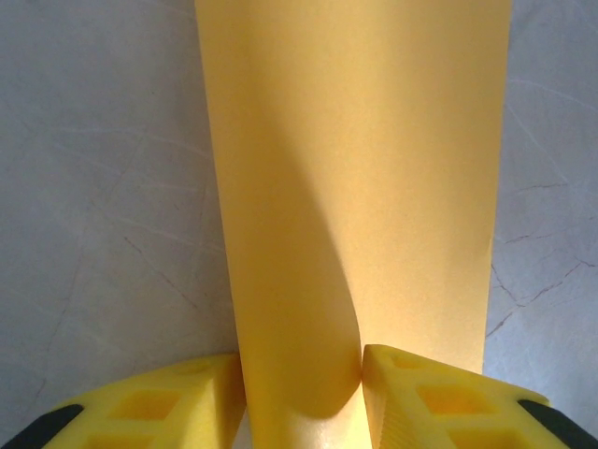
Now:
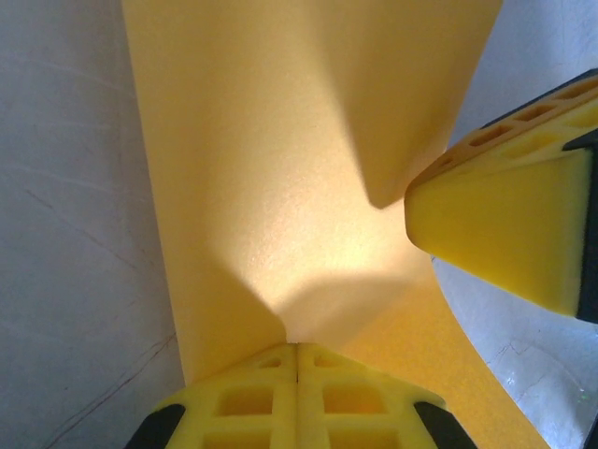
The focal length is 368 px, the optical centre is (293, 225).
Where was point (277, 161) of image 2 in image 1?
[340, 230]
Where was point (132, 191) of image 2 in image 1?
[205, 244]
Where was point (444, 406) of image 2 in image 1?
on the gripper
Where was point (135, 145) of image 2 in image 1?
[215, 206]
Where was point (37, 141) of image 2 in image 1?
[139, 199]
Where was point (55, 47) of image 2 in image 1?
[166, 123]
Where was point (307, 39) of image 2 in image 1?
[398, 115]
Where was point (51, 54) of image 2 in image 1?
[162, 129]
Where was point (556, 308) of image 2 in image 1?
moved
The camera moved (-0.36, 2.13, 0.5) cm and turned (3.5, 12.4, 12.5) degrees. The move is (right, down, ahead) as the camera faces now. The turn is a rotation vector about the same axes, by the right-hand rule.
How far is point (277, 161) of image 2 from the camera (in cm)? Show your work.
Same point in image 1: (340, 230)
Lens distortion: small
With the camera's turn undone = (340, 230) rotated by (-3.5, -12.4, -12.5) degrees = (263, 251)
Disparity in y = 251 - 161 = 90 px
Pixels from centre = 251 - 225 = 26 px
Depth = (focal length · move down - pixels from centre · move ahead) / disparity = (368 · 2.13 - 26 · 0.5) / 90 = (783.84 - 13) / 90 = 770.84 / 90 = 8.6 cm
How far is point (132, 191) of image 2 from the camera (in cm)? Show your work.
Same point in image 1: (205, 244)
Lens distortion: small
With the camera's turn undone = (205, 244) rotated by (-3.5, -12.4, -12.5) degrees = (124, 298)
Disparity in y = 298 - 191 = 107 px
Pixels from centre = 298 - 225 = 73 px
Depth = (focal length · move down - pixels from centre · move ahead) / disparity = (368 · 2.13 - 73 · 0.5) / 107 = (783.84 - 36.5) / 107 = 747.34 / 107 = 7.0 cm
